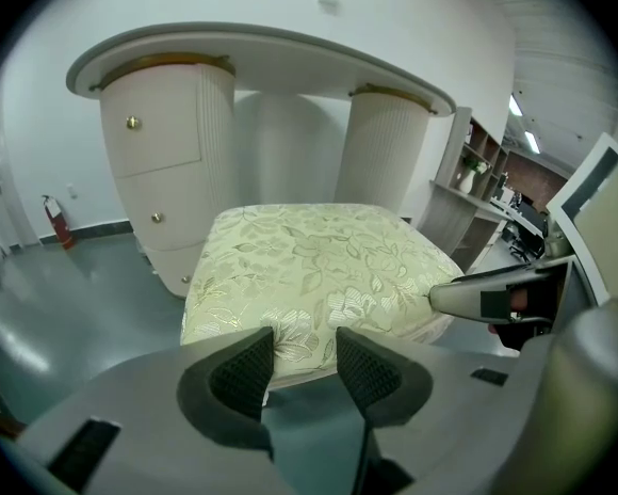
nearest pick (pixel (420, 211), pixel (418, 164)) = pixel (418, 164)
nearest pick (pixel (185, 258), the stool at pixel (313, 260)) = the stool at pixel (313, 260)
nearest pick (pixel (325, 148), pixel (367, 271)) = pixel (367, 271)
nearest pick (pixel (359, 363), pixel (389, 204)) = pixel (359, 363)
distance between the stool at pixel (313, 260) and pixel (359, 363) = 0.087 m
